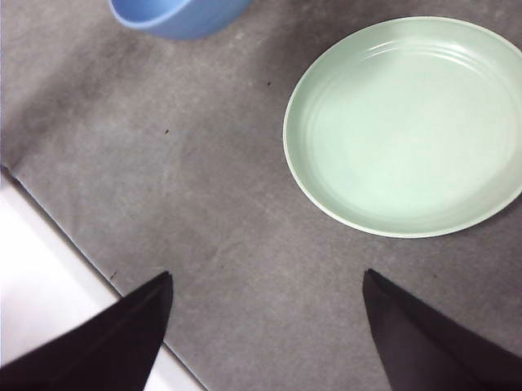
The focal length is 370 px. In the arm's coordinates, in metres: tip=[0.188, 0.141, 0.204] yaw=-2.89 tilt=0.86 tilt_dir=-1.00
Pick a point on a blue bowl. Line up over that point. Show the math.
Blue bowl: pixel (176, 19)
Spot straight below the gripper: (348, 329)
Error right in the image ~ -0.076 m
Error up in the image ~ 0.183 m
Image right, in the arm's axes = (cos(yaw), sin(yaw)) = (cos(-2.89), sin(-2.89)) = (-0.969, -0.249)
Image up, in the arm's axes = (-sin(yaw), cos(yaw)) = (0.249, -0.969)
Move = error right * image right + error up * image up = -0.076 * (-0.969, -0.249) + 0.183 * (0.249, -0.969) = (0.119, -0.158) m
Goal = tip + move = (0.188, 0.141) + (0.119, -0.158) = (0.307, -0.017) m
Length of the move = sqrt(0.119**2 + (-0.158)**2) = 0.198 m
Lined up to begin with (within 0.02 m)? 0.198 >= 0.02, so no
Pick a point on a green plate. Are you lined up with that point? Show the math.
Green plate: pixel (403, 129)
Spot straight below the gripper: (348, 329)
Error right in the image ~ 0.062 m
Error up in the image ~ 0.161 m
Image right, in the arm's axes = (cos(yaw), sin(yaw)) = (cos(-2.89), sin(-2.89)) = (-0.969, -0.249)
Image up, in the arm's axes = (-sin(yaw), cos(yaw)) = (0.249, -0.969)
Move = error right * image right + error up * image up = 0.062 * (-0.969, -0.249) + 0.161 * (0.249, -0.969) = (-0.020, -0.171) m
Goal = tip + move = (0.188, 0.141) + (-0.020, -0.171) = (0.168, -0.030) m
Length of the move = sqrt((-0.020)**2 + (-0.171)**2) = 0.172 m
Lined up (within 0.02 m)? 0.172 >= 0.02, so no
